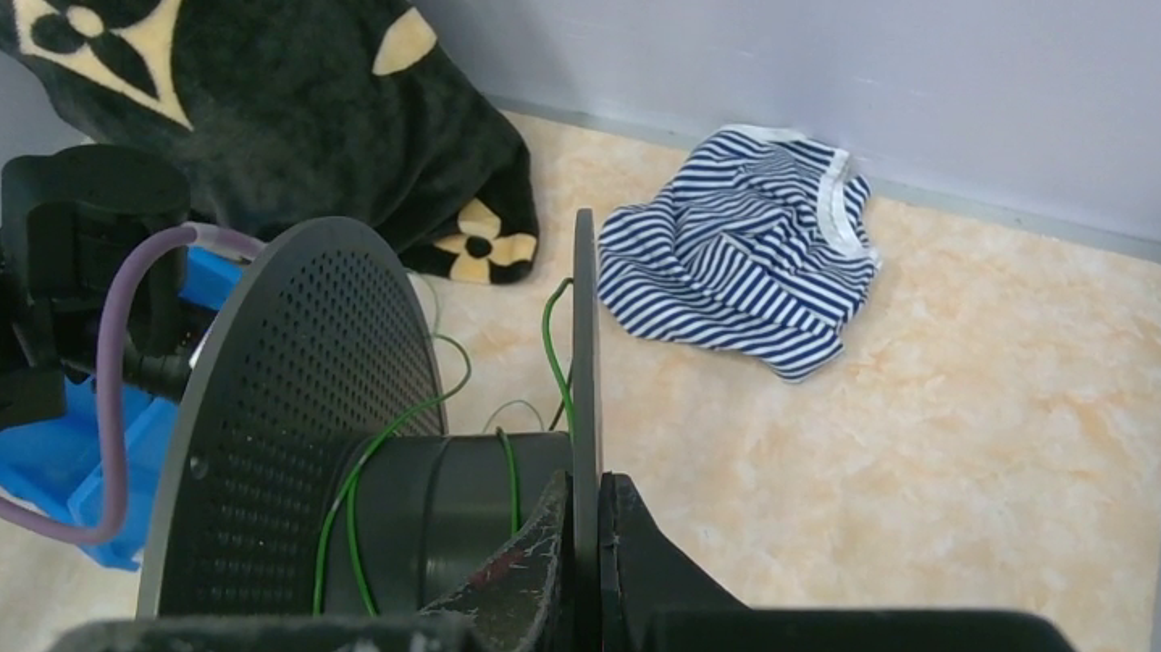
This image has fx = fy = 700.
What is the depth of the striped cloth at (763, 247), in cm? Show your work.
Physical size ≈ 21.9 cm
Endpoints: (624, 208), (873, 279)
Apparent size = √((873 − 624)² + (279 − 208)²) = 259 px
Distance = focal length × physical size ÷ apparent size = 700 × 21.9 ÷ 259 = 59.2 cm
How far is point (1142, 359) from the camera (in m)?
0.554
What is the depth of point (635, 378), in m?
0.593
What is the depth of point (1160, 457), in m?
0.523
